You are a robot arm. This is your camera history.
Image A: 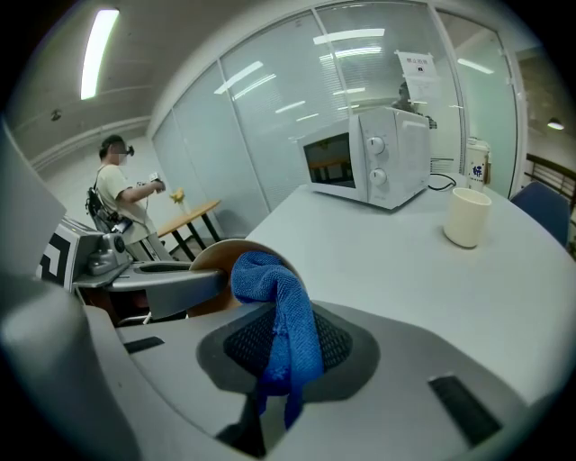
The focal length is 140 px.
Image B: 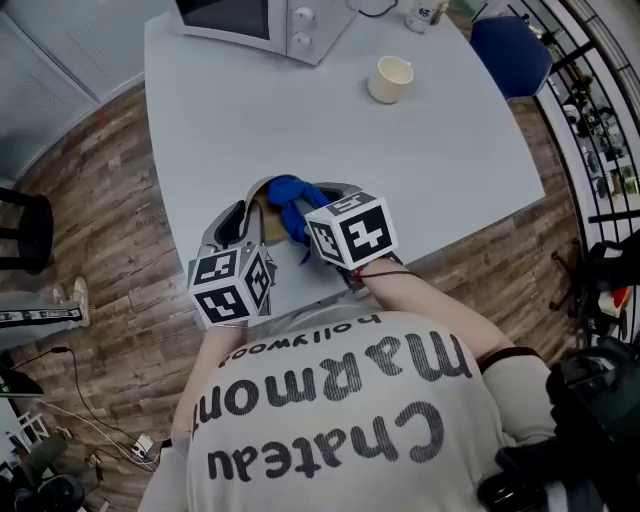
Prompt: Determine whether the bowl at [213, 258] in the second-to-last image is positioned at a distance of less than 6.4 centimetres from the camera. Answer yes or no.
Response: no

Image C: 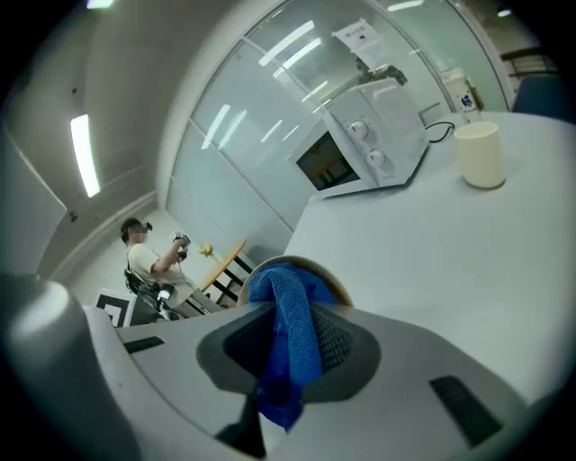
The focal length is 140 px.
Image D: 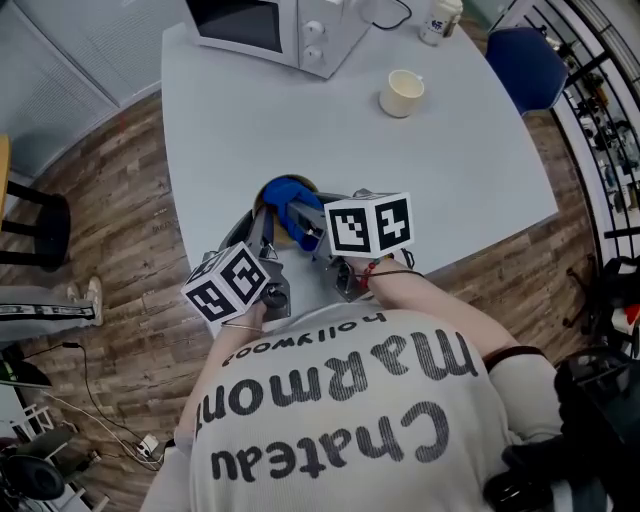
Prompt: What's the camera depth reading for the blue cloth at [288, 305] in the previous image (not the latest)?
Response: 7.9 centimetres

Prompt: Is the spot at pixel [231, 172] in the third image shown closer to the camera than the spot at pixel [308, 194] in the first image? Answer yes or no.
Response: no

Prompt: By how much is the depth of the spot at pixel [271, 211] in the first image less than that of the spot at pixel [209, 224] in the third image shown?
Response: 47.2 centimetres

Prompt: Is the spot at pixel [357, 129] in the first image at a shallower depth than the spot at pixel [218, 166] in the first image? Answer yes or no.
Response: yes

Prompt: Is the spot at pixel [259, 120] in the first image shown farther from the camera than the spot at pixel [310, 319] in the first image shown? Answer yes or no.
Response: yes

